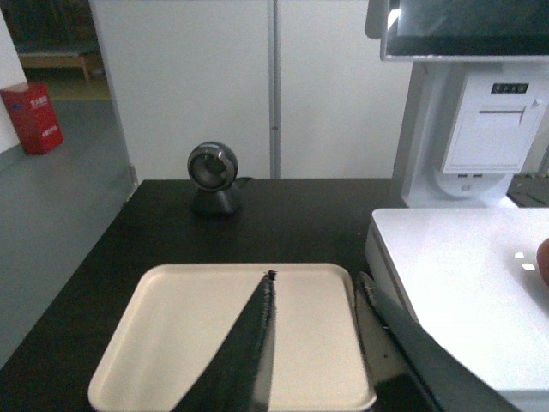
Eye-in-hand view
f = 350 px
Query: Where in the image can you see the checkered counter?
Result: No checkered counter visible.
